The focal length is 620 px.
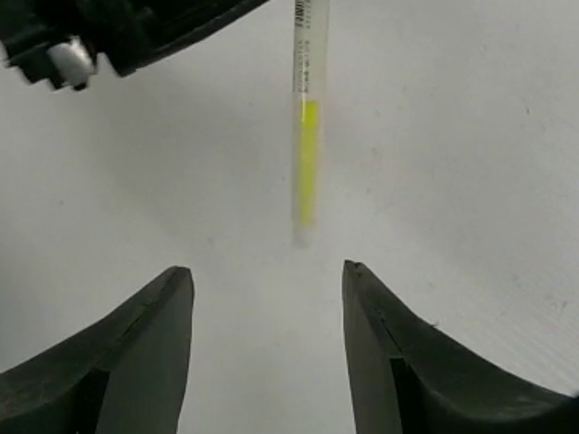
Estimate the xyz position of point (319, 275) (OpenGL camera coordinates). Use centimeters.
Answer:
(1.5, -3.0, -32.1)

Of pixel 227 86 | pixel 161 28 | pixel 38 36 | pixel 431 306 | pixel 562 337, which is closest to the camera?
pixel 38 36

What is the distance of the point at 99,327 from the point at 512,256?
229 millimetres

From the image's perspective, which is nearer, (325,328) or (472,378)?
(472,378)

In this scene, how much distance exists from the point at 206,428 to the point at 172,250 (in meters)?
0.099

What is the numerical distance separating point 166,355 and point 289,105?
0.822 ft

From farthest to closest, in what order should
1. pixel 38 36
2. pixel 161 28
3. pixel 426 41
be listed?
pixel 426 41 → pixel 161 28 → pixel 38 36

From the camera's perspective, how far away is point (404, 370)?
0.271ft

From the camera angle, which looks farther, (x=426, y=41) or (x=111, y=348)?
(x=426, y=41)

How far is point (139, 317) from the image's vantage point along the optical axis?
4.22 inches

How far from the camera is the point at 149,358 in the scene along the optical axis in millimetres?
97

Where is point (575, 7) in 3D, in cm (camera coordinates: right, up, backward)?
(13.9, 10.2, -29.5)

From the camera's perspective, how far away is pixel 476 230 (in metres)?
0.296

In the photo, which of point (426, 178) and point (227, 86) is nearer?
point (426, 178)

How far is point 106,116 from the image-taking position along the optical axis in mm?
392

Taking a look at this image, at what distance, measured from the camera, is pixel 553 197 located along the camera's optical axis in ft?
0.935

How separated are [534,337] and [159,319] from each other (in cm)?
21.9

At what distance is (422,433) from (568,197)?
0.259 metres

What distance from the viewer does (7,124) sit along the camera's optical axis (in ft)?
1.393

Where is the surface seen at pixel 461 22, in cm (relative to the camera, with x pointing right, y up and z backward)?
(8.9, 10.0, -31.5)

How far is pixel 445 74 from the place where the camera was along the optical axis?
0.314 metres

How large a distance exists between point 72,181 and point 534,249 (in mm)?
277

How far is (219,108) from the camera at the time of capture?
0.362 meters
